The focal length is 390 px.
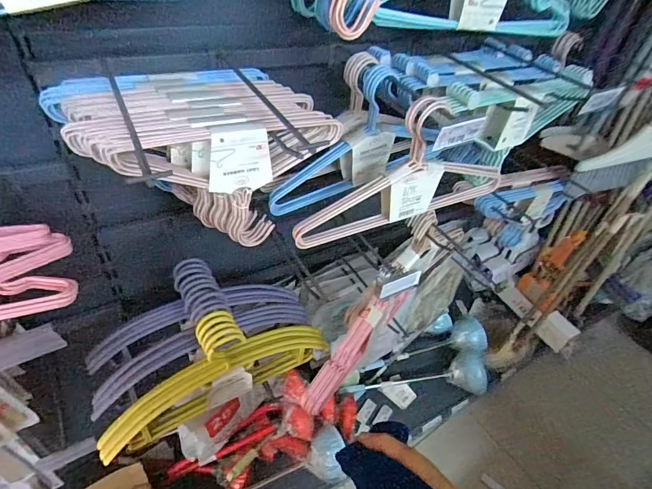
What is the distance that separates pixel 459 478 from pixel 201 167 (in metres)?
1.544

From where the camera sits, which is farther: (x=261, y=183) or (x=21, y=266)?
(x=261, y=183)

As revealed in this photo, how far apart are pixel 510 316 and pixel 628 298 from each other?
43.0 cm

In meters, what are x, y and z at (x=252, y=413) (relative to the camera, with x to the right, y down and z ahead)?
(-0.216, 0.497, 1.142)

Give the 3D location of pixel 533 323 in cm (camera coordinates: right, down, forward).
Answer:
(78.3, 29.8, 146.6)

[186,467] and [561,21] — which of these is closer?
[561,21]

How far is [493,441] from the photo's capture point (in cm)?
143.8

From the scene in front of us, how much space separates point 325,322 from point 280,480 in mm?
519

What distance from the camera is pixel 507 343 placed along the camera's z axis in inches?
60.58

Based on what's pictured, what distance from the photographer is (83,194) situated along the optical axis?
0.695m

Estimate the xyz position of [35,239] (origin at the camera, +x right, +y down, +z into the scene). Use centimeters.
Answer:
(-32.0, -0.5, 42.8)

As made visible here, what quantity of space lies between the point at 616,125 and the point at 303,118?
115.3 cm

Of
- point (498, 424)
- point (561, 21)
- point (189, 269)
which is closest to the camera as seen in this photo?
point (189, 269)

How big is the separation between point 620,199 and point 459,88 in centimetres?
87.4

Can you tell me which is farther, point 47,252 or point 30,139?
point 30,139

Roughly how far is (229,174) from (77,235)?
0.401 metres

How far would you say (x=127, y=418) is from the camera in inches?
23.41

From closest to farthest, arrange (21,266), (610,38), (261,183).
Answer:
(21,266) < (261,183) < (610,38)

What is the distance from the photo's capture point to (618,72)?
1.046 m

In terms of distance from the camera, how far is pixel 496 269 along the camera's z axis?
147.6 centimetres

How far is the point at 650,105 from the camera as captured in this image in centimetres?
107.3

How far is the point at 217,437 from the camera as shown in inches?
40.91

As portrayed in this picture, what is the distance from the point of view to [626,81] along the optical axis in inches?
39.93
